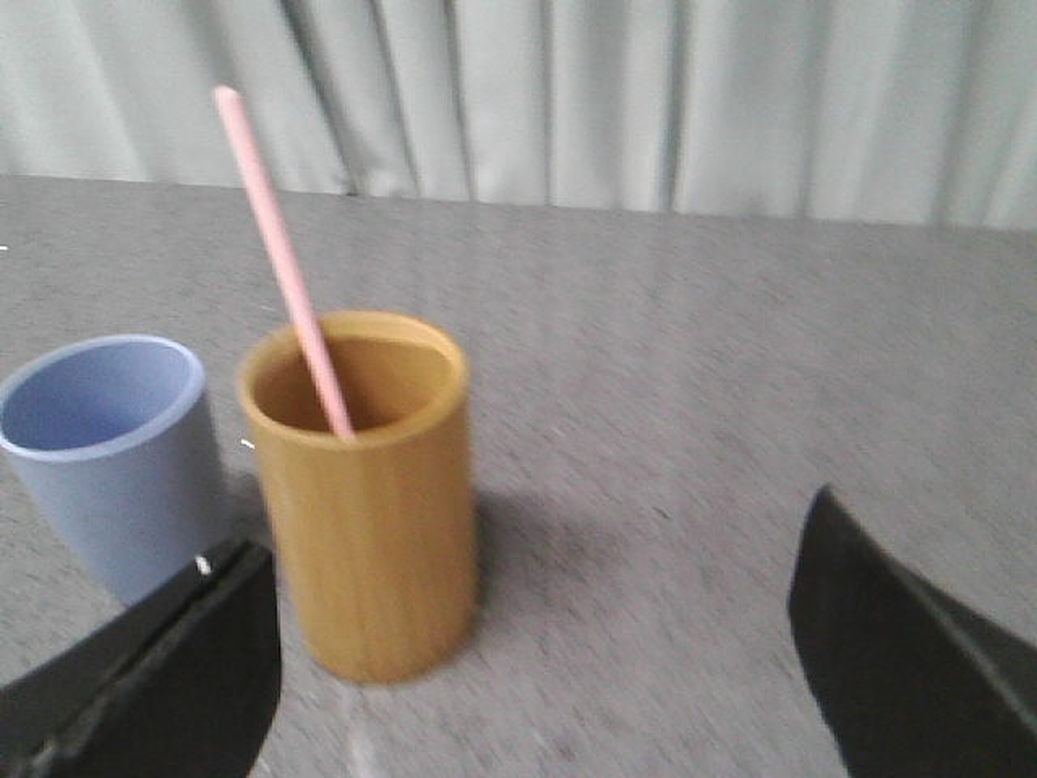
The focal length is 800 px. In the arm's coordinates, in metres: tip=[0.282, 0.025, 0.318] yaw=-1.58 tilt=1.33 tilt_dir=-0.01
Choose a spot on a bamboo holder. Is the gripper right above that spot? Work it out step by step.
Bamboo holder: at (375, 503)
Spot straight below the gripper: below the image
Offset right in the image ≈ -0.055 m
Offset up in the image ≈ 0.122 m
Image right, in the arm's axes = (cos(yaw), sin(yaw)) = (cos(-1.58), sin(-1.58)) = (-0.009, -1.000)
Image up, in the arm's axes = (-sin(yaw), cos(yaw)) = (1.000, -0.009)
Move = offset right * image right + offset up * image up = -0.055 * (-0.009, -1.000) + 0.122 * (1.000, -0.009) = (0.122, 0.054) m
Goal = tip + move = (0.282, 0.025) + (0.122, 0.054) = (0.404, 0.079) m
Distance to move = sqrt(0.122^2 + 0.054^2) = 0.133 m
Lined up (within 0.02 m)? 0.133 >= 0.02, so no
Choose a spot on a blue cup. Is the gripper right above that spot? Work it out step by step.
Blue cup: at (106, 456)
Spot straight below the gripper: below the image
Offset right in the image ≈ -0.156 m
Offset up in the image ≈ 0.147 m
Image right, in the arm's axes = (cos(yaw), sin(yaw)) = (cos(-1.58), sin(-1.58)) = (-0.009, -1.000)
Image up, in the arm's axes = (-sin(yaw), cos(yaw)) = (1.000, -0.009)
Move = offset right * image right + offset up * image up = -0.156 * (-0.009, -1.000) + 0.147 * (1.000, -0.009) = (0.148, 0.155) m
Goal = tip + move = (0.282, 0.025) + (0.148, 0.155) = (0.430, 0.180) m
Distance to move = sqrt(0.148^2 + 0.155^2) = 0.214 m
Lined up (within 0.02 m)? 0.214 >= 0.02, so no
